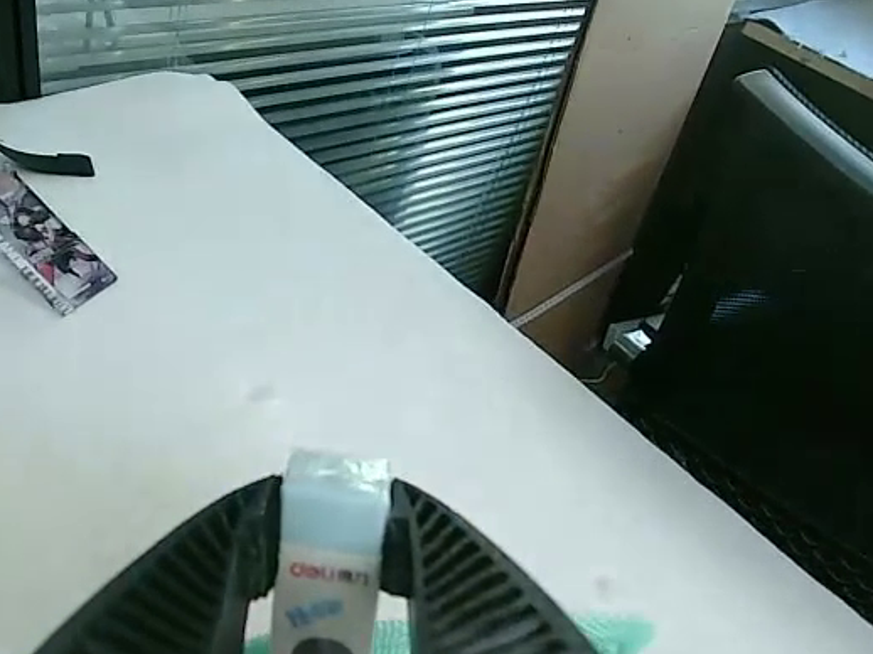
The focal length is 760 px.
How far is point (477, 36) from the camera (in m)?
1.081
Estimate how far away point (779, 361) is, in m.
0.610
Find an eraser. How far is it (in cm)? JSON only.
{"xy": [326, 629], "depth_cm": 13.8}
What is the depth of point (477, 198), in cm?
133.6
